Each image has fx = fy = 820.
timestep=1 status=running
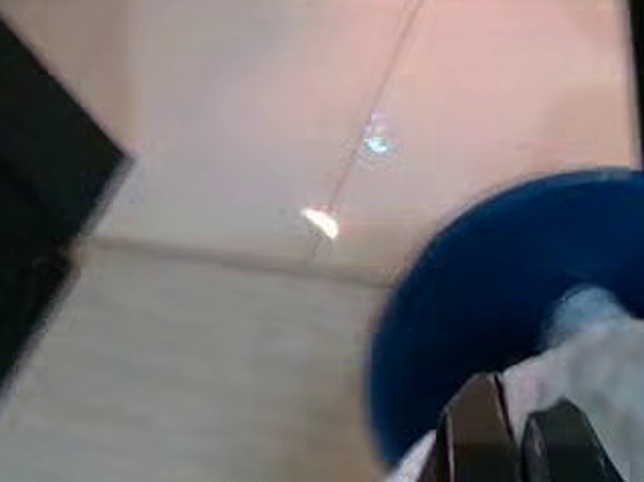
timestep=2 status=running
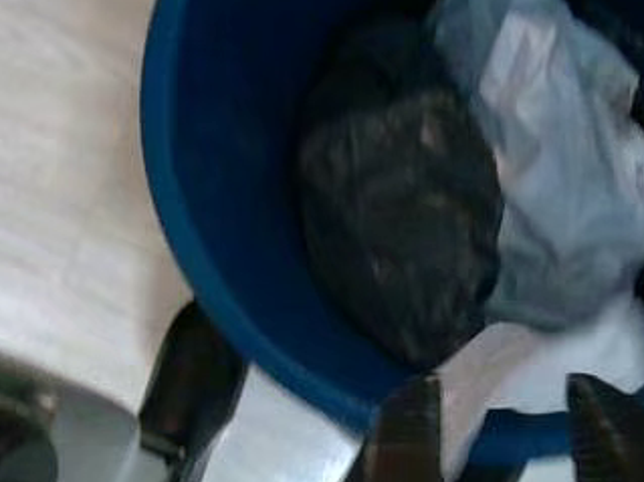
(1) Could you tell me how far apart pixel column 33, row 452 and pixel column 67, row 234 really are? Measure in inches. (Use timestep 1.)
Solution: Around 11.6 inches
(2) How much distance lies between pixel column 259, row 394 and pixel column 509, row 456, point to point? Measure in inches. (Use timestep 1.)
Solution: Around 33.5 inches
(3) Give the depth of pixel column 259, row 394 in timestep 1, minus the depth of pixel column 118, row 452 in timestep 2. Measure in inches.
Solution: 21.8 inches
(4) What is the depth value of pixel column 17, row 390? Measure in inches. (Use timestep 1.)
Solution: Around 41.4 inches
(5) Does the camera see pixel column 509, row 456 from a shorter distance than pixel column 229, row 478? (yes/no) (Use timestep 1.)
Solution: Yes
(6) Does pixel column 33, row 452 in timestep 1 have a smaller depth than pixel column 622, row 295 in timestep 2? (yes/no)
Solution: No
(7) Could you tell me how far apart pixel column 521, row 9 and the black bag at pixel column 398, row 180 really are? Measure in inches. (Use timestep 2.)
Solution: Around 4.4 inches
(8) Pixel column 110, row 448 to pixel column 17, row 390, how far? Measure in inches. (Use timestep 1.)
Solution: Around 6.8 inches
